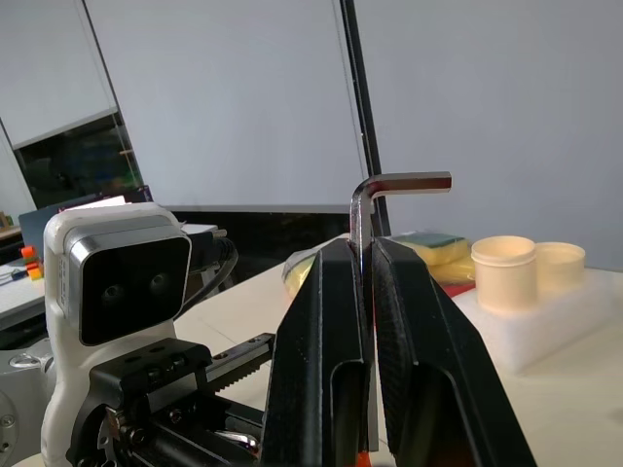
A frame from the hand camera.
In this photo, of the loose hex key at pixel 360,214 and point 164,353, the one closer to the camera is the loose hex key at pixel 360,214.
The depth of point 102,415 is one hundred thirty-three millimetres.
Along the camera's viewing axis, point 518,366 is three hundred fifty millimetres out.
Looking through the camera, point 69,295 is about one hundred twenty-seven millimetres away.
